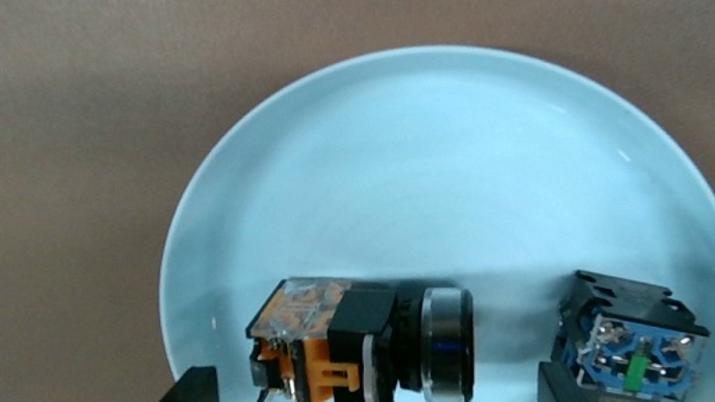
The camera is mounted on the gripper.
Excluding the object nearer the right edge of the view, which one remains, the blue-green cap at <634, 353> or the orange switch at <363, 351>?
the orange switch
Sweeping the blue-green cap at <634, 353> closer to the orange switch at <363, 351>: fingers go on which side of the blue-green cap at <634, 353>, right or left, in the camera view?
right
